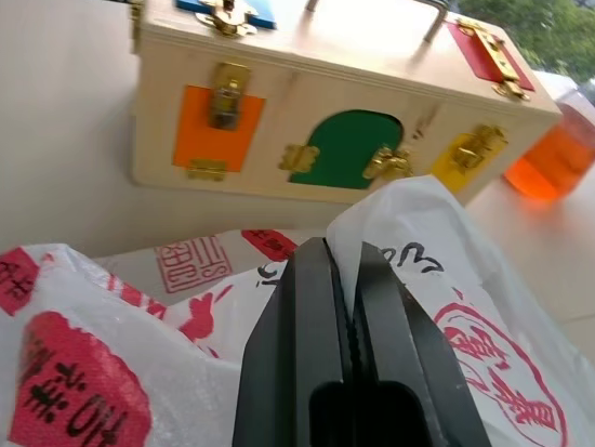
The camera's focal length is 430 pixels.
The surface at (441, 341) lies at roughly 0.067m from the camera.
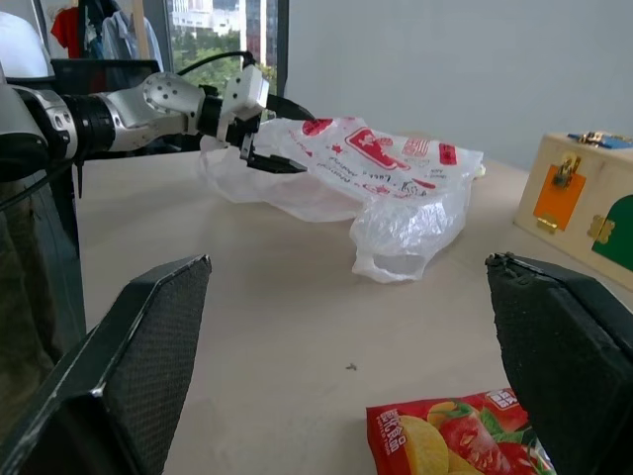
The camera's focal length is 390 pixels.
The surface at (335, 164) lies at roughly 0.458m from the camera.
